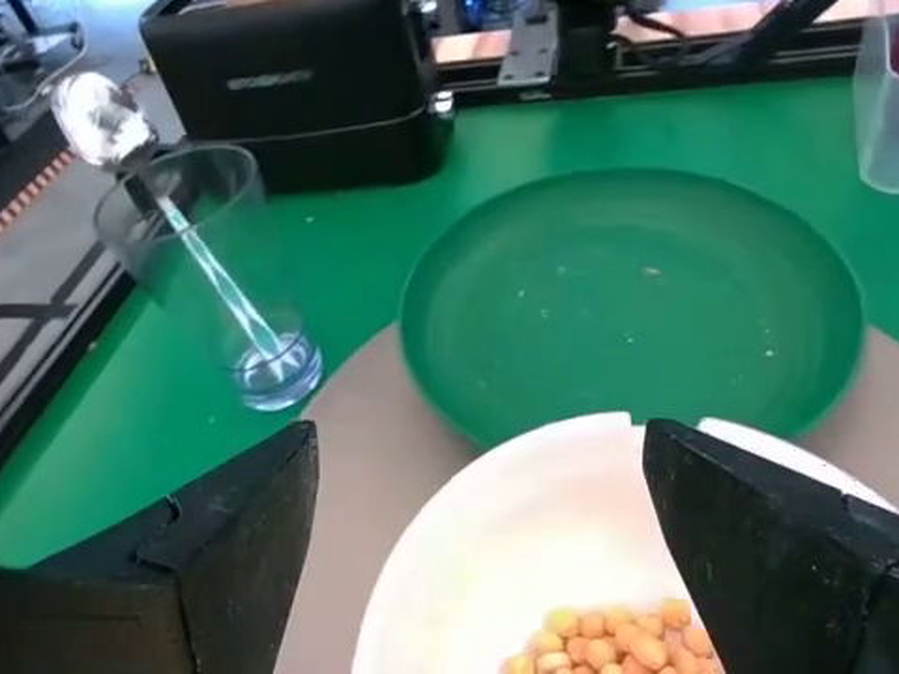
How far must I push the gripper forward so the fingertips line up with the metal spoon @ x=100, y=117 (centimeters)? 25.0 cm
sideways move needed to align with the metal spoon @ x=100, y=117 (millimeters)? 188 mm to the left
